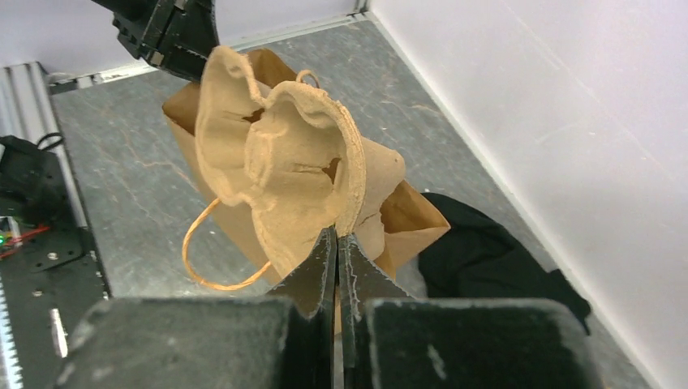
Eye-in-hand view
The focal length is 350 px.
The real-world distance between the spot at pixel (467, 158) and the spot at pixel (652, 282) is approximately 36.7 cm.
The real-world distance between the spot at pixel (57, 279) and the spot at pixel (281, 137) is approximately 52.9 cm.
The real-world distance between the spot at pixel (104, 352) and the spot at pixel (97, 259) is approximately 61.5 cm.
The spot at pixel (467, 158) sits 73.9 cm from the camera.
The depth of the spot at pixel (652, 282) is 55.6 cm.
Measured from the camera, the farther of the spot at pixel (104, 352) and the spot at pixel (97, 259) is the spot at pixel (97, 259).
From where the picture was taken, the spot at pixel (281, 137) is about 17.2 cm away.
